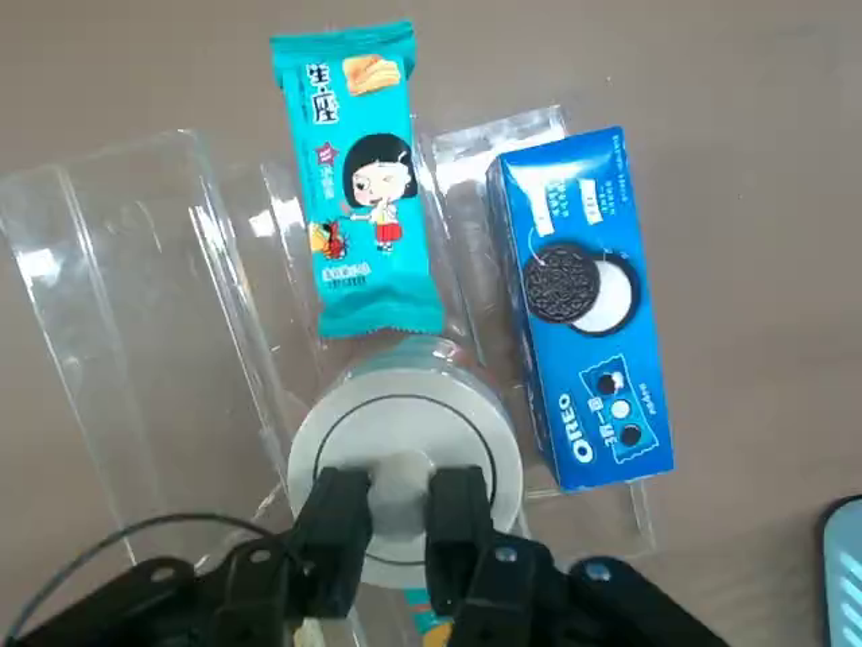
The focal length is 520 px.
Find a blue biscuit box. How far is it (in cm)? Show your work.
Position in the image: (560, 196)
Opposite edges: (552, 143), (610, 483)
Span in the image = sqrt((610 - 552)^2 + (483 - 143)^2) = 345 px
Physical span ≈ 17.3 cm
Depth = focal length * physical span / span in the image = 520 * 17.3 / 345 = 26.1 cm
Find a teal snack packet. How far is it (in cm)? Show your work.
Position in the image: (342, 80)
Opposite edges: (341, 31), (377, 328)
Span in the image = sqrt((377 - 341)^2 + (328 - 31)^2) = 299 px
Physical span ≈ 11.8 cm
Depth = focal length * physical span / span in the image = 520 * 11.8 / 299 = 20.5 cm
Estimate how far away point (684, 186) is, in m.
0.332
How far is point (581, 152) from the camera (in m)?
0.245
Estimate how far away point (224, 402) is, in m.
0.341
